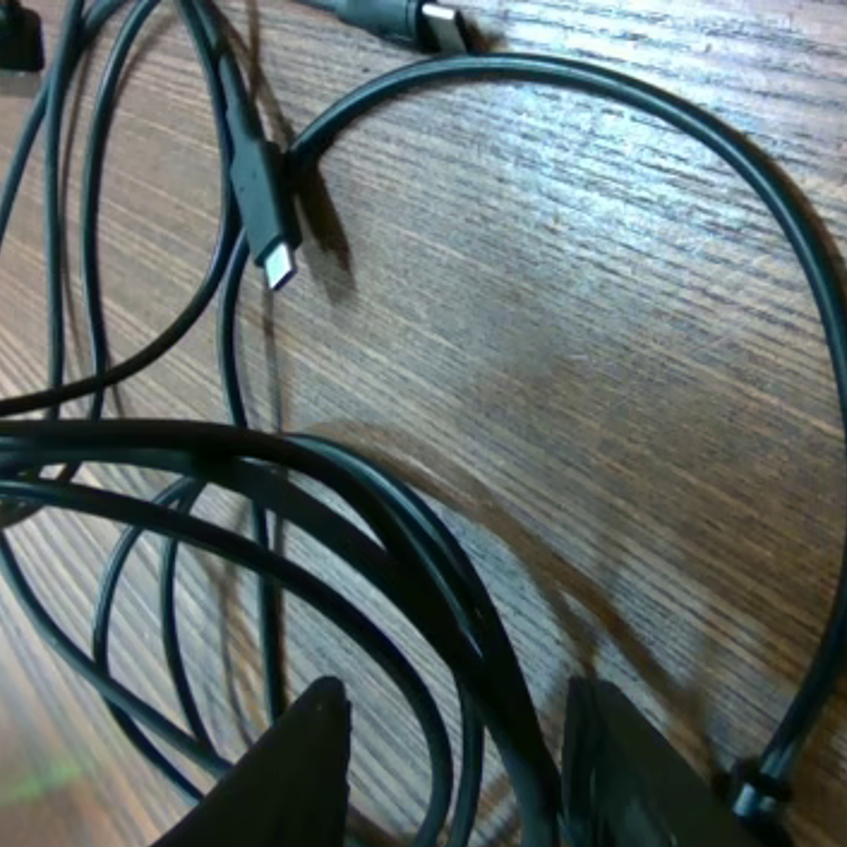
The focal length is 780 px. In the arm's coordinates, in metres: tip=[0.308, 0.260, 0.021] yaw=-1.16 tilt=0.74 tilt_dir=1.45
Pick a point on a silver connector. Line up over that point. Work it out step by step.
Silver connector: pixel (279, 255)
Going straight down, the gripper lands at: (603, 640)
Error right in the picture ≈ -0.067 m
Error up in the picture ≈ 0.063 m
Picture right, in the arm's axes = (cos(yaw), sin(yaw)) = (cos(-1.16), sin(-1.16)) = (0.399, -0.917)
Picture up, in the arm's axes = (-sin(yaw), cos(yaw)) = (0.917, 0.399)
Move = error right × picture right + error up × picture up = -0.067 × (0.399, -0.917) + 0.063 × (0.917, 0.399) = (0.031, 0.087) m
Target = tip + move = (0.308, 0.260) + (0.031, 0.087) = (0.339, 0.347) m
Length of the move = √(0.031² + 0.087²) = 0.092 m
Lined up before moving (within 0.02 m)? 0.092 ≥ 0.02, so no
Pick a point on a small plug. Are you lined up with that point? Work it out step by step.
Small plug: pixel (3, 46)
Going straight down, the gripper lands at: (603, 640)
Error right in the picture ≈ -0.194 m
Error up in the picture ≈ 0.134 m
Picture right, in the arm's axes = (cos(yaw), sin(yaw)) = (cos(-1.16), sin(-1.16)) = (0.399, -0.917)
Picture up, in the arm's axes = (-sin(yaw), cos(yaw)) = (0.917, 0.399)
Move = error right × picture right + error up × picture up = -0.194 × (0.399, -0.917) + 0.134 × (0.917, 0.399) = (0.045, 0.231) m
Target = tip + move = (0.308, 0.260) + (0.045, 0.231) = (0.353, 0.491) m
Length of the move = √(0.045² + 0.231²) = 0.235 m
Lined up (within 0.02 m)? 0.235 ≥ 0.02, so no
